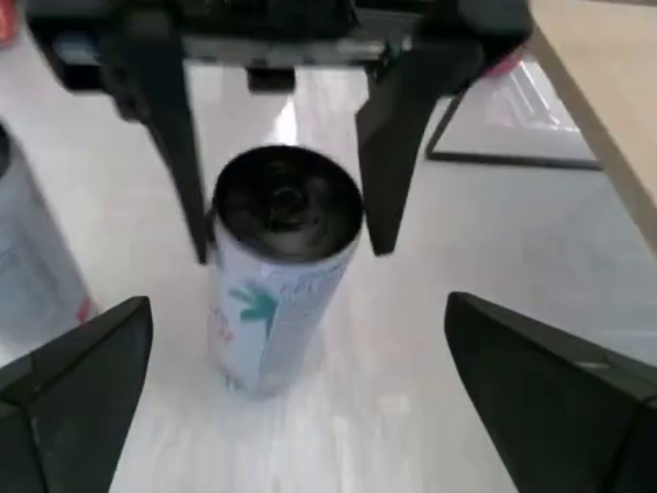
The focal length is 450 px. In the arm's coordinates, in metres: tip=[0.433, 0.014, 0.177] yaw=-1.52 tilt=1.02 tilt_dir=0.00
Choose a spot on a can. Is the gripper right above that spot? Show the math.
Can: at (285, 203)
Going straight down, the gripper lands at: (259, 470)
Offset right in the image ≈ -0.002 m
Offset up in the image ≈ 0.053 m
Image right, in the arm's axes = (cos(yaw), sin(yaw)) = (cos(-1.52), sin(-1.52)) = (0.051, -0.999)
Image up, in the arm's axes = (-sin(yaw), cos(yaw)) = (0.999, 0.051)
Move = offset right × image right + offset up × image up = -0.002 × (0.051, -0.999) + 0.053 × (0.999, 0.051) = (0.053, 0.005) m
Target = tip + move = (0.433, 0.014) + (0.053, 0.005) = (0.486, 0.019) m
Distance to move = √(0.053² + 0.005²) = 0.053 m
Lined up (within 0.02 m)? 0.053 ≥ 0.02, so no
